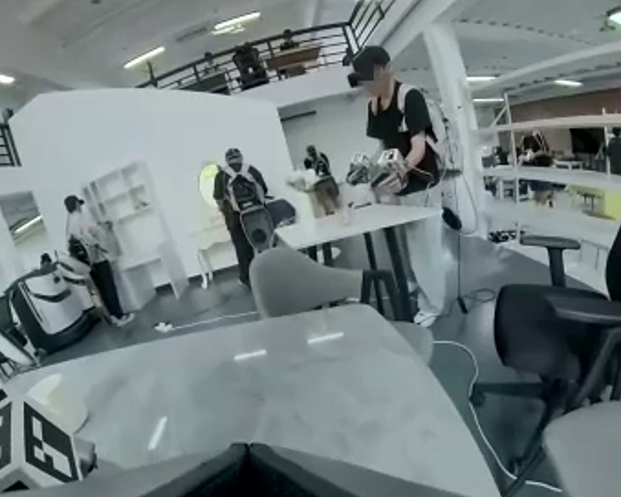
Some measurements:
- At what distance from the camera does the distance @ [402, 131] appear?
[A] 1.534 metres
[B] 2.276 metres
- [A]
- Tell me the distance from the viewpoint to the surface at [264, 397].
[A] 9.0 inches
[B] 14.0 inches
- [B]
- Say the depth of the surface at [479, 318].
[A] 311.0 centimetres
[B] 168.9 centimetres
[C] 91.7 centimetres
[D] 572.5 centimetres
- [B]
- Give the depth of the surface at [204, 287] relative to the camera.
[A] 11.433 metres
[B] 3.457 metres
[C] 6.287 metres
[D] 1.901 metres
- [B]
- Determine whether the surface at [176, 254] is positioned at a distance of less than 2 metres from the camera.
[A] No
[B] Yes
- [A]
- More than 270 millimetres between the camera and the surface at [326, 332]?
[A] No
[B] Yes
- [B]
